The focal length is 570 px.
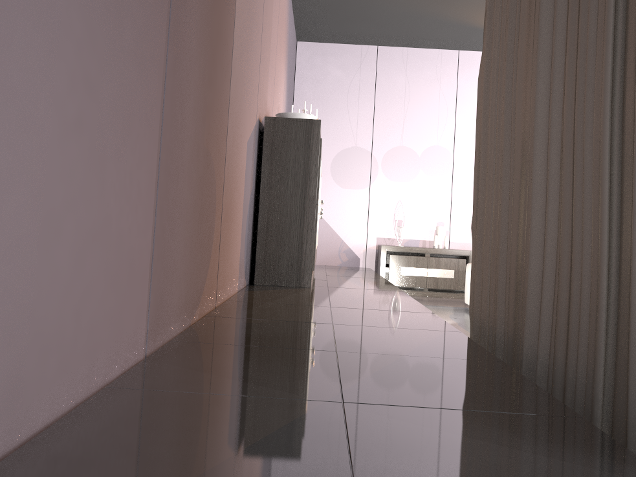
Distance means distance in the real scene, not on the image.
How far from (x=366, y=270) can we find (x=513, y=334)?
12.2 ft

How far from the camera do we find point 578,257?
163 centimetres

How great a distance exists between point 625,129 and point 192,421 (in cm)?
119

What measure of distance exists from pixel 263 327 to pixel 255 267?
1591 mm

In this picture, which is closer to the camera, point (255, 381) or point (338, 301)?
point (255, 381)

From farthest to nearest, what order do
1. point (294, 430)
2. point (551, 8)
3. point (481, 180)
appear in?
point (481, 180), point (551, 8), point (294, 430)

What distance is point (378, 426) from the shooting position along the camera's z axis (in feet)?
3.52

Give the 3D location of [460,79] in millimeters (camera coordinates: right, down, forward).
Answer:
(1749, -1948, 6965)

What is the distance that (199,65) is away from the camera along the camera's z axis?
1894 mm

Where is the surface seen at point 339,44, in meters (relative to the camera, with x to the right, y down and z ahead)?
(0.26, -2.40, 6.97)

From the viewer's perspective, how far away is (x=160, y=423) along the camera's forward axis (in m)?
1.02

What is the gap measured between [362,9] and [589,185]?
4834 mm

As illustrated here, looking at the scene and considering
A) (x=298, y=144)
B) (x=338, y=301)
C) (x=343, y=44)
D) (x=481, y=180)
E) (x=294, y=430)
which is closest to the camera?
(x=294, y=430)

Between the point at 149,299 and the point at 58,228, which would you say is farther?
the point at 149,299

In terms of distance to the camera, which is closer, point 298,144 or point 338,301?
point 338,301

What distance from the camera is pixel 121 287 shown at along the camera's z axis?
129 centimetres

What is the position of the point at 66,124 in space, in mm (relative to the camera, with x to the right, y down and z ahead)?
(-424, -192, 954)

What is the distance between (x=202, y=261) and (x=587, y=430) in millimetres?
1442

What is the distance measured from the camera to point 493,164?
8.04ft

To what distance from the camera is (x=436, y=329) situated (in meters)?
2.26

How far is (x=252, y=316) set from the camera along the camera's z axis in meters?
2.30

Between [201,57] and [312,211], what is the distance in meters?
1.82

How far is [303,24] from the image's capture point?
6376mm
